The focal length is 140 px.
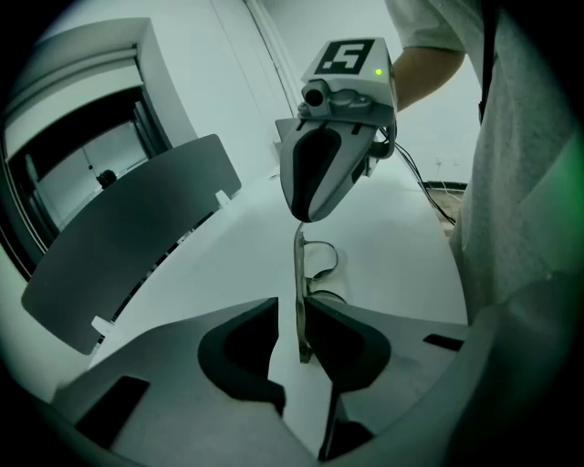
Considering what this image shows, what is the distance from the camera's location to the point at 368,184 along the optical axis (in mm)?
295

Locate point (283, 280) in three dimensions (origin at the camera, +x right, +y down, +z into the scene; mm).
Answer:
(-11, 61, 170)

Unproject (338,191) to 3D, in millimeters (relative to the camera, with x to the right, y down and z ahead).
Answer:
(41, -36, 113)

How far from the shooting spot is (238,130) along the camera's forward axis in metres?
0.606

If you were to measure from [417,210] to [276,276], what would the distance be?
25.2cm

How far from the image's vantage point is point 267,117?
2.652 feet

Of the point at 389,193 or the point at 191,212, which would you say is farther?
the point at 191,212

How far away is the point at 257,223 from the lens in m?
0.307

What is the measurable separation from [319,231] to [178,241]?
0.443 meters

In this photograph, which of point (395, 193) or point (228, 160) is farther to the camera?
point (228, 160)

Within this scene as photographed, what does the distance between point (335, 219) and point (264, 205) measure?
215 mm

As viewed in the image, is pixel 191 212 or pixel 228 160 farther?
pixel 228 160

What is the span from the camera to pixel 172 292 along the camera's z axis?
211 mm

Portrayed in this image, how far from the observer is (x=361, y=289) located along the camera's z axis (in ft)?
0.423

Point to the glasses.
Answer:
(297, 292)

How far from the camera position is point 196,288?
20.3 centimetres

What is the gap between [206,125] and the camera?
447 millimetres

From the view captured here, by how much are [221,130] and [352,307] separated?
2.556ft
